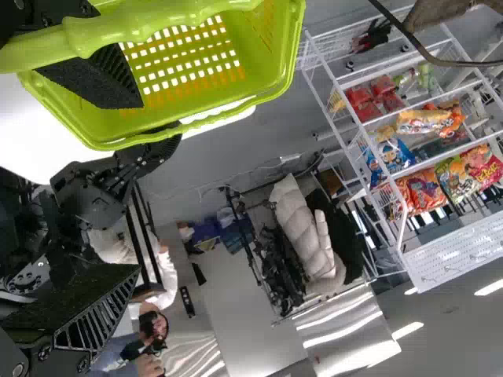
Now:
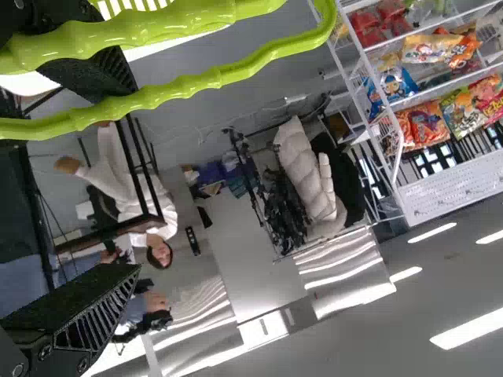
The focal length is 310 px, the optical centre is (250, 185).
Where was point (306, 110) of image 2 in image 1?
[300, 168]
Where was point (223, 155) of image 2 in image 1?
[217, 212]
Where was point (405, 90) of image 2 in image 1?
[402, 159]
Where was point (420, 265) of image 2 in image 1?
[421, 320]
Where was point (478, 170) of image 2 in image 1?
[478, 235]
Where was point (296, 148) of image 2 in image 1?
[292, 205]
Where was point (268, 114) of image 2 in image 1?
[264, 172]
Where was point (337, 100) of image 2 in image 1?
[329, 157]
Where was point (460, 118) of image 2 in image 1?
[456, 185]
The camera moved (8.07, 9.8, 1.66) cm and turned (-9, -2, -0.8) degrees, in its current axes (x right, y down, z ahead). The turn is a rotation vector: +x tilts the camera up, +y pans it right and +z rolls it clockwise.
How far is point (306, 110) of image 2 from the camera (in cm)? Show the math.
In image 1: (300, 168)
Lens distortion: small
Corrected for the turn = (300, 168) rotated by (9, 2, 0.8) degrees = (313, 119)
Disparity in y = 119 - 110 = 9 px, too small to triangulate
Depth by eye ≈ 370.7 cm
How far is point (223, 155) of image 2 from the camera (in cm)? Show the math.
In image 1: (217, 212)
Lens distortion: small
Corrected for the turn = (217, 212) rotated by (9, 2, 0.8) degrees = (228, 163)
Disparity in y = 163 - 155 = 8 px, too small to triangulate
Depth by eye ≈ 419.7 cm
